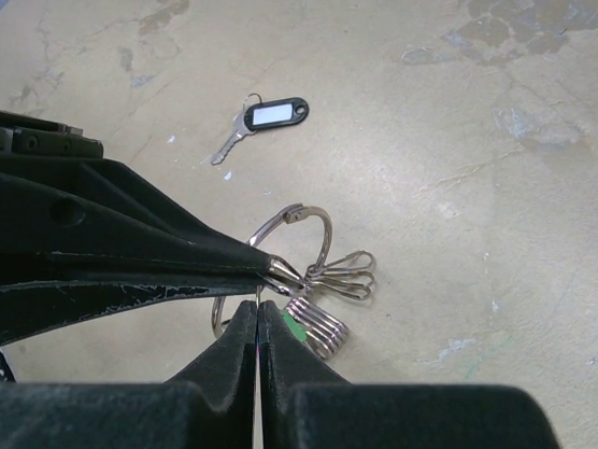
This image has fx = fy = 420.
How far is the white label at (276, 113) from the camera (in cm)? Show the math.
Real size ~ 2.9 cm
Edge pixels: (253, 117), (291, 111)
Size in pixels = sqrt((291 - 253)**2 + (117 - 111)**2) = 38 px
Distance = focal length * real size / size in pixels = 420 * 2.9 / 38 = 32.1 cm
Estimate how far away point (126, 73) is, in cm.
39.7
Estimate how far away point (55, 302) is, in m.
0.123
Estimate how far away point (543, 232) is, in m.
0.216
